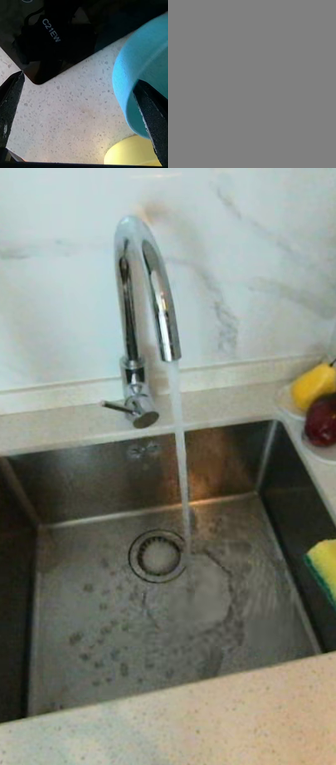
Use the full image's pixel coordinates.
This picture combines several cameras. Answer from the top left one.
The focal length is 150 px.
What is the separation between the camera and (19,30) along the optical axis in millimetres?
120

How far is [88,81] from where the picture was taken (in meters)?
0.169

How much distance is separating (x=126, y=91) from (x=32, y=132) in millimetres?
138

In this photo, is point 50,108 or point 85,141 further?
point 85,141

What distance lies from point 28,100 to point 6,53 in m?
0.061

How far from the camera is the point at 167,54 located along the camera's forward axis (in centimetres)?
16.1

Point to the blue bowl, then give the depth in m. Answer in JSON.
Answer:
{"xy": [167, 58], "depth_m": 0.163}

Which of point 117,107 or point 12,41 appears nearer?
point 12,41

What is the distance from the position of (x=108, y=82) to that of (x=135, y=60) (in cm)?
5.9

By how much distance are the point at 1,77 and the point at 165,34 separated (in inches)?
5.71

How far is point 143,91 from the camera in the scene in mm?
118

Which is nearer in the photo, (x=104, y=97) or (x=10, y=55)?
(x=10, y=55)

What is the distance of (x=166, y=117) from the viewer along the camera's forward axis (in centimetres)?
9.4

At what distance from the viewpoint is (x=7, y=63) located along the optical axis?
139 mm

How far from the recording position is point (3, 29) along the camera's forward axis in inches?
4.60

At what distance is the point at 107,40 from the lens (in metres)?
0.142

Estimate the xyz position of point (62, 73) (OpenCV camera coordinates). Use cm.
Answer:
(-2.3, -1.1, 15.8)

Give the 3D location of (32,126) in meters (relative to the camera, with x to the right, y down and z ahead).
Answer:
(-0.067, 0.056, 0.191)
